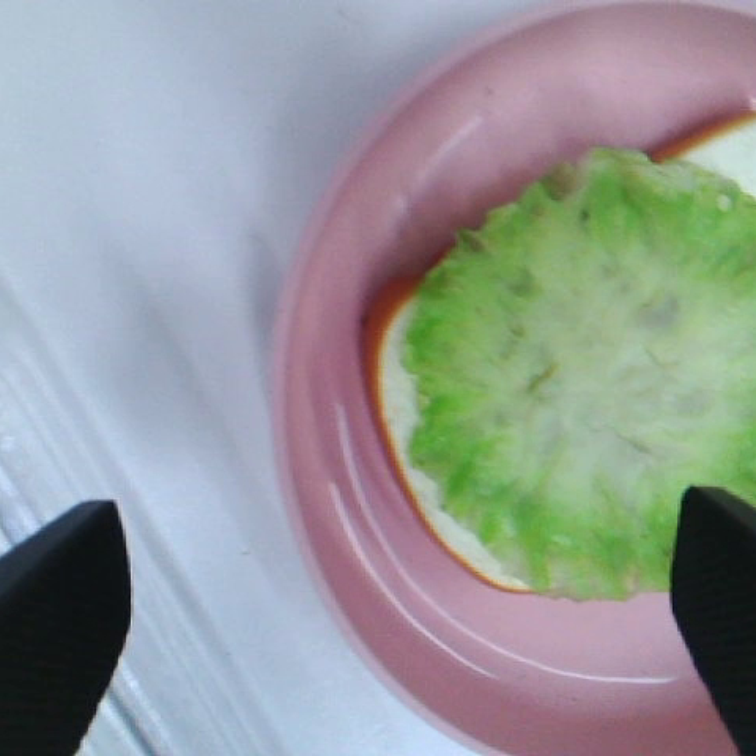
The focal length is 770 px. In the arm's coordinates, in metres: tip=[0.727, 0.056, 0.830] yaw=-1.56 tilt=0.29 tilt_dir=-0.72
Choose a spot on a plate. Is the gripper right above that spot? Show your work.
Plate: at (520, 673)
Where the gripper would land: (324, 411)
Error right in the picture ≈ 0.059 m
Error up in the picture ≈ -0.083 m
Picture right, in the arm's axes = (cos(yaw), sin(yaw)) = (cos(-1.56), sin(-1.56)) = (0.011, -1.000)
Picture up, in the arm's axes = (-sin(yaw), cos(yaw)) = (1.000, 0.011)
Move = error right × picture right + error up × picture up = 0.059 × (0.011, -1.000) + (-0.083) × (1.000, 0.011) = (-0.082, -0.060) m
Goal = tip + move = (0.727, 0.056) + (-0.082, -0.060) = (0.645, -0.004) m
Distance to move = √((-0.082)² + (-0.060)²) = 0.102 m
Lined up (within 0.02 m)? 0.102 ≥ 0.02, so no
